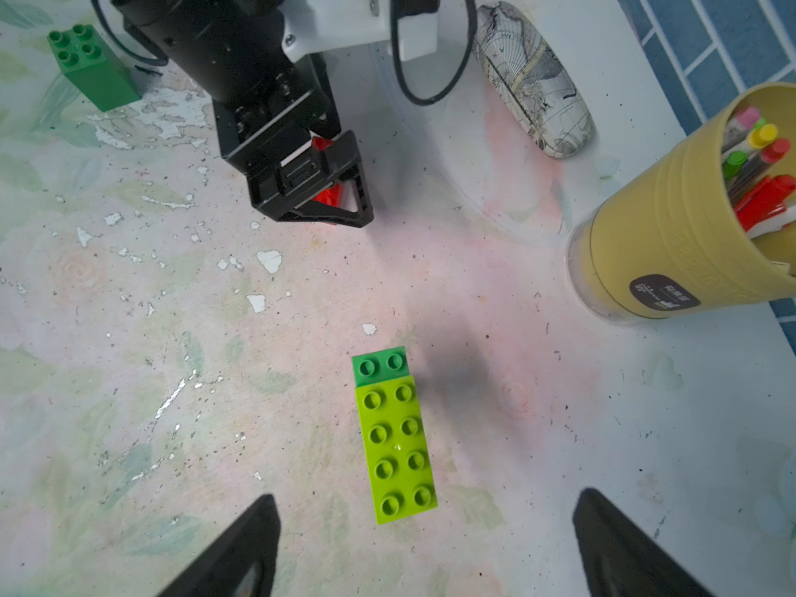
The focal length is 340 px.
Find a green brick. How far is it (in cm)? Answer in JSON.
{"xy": [92, 66], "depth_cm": 25.8}
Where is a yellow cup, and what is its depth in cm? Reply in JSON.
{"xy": [661, 256], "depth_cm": 22.6}
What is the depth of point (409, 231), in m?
0.32
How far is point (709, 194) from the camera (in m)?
0.19
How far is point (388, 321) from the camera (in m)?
0.30
